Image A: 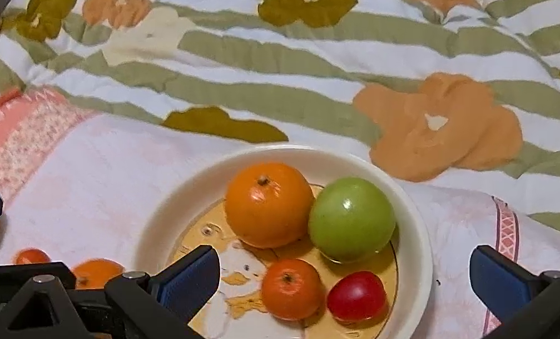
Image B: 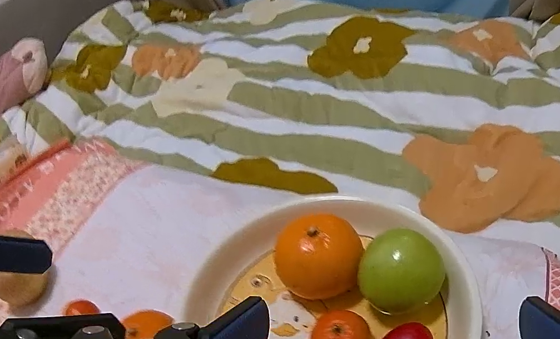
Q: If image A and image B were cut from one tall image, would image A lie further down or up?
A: down
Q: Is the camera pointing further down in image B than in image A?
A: no
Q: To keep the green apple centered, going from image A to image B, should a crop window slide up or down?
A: down
